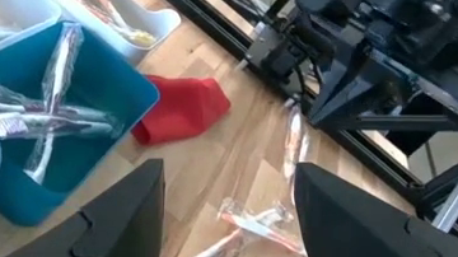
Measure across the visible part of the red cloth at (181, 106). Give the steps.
Physical span ~ 8.2 cm
Edge pixels: (180, 141), (183, 78)
Span in pixels = sqrt((183 - 180)**2 + (141 - 78)**2) = 63 px
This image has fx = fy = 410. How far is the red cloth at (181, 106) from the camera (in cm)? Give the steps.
Depth = focal length * physical span / span in pixels = 410 * 8.2 / 63 = 53.4 cm
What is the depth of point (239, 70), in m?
0.718
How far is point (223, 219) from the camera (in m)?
0.453
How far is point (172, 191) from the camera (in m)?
0.438
